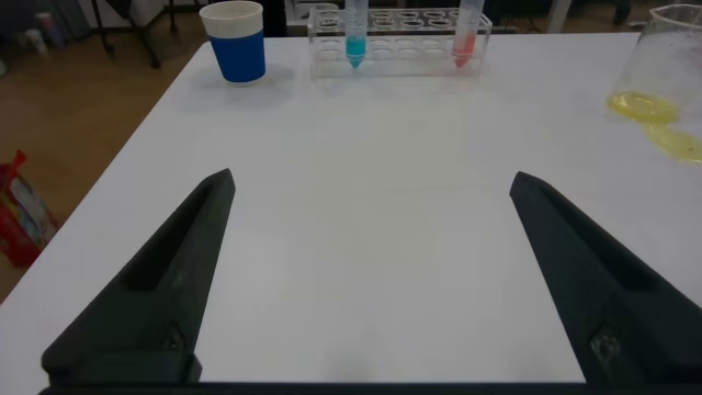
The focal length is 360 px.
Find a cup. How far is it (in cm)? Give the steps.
Pixel: (233, 18)
Edge pixels: (212, 44), (262, 42)
Apparent size = sqrt((262 - 212)^2 + (44 - 42)^2) = 50 px
Actual size: about 6.2 cm
Depth = focal length * actual size / apparent size = 360 * 6.2 / 50 = 44.6 cm
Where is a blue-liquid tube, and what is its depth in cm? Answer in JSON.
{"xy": [354, 56], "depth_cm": 47.7}
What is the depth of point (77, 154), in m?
1.608
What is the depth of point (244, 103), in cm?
44.9
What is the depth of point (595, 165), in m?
0.355
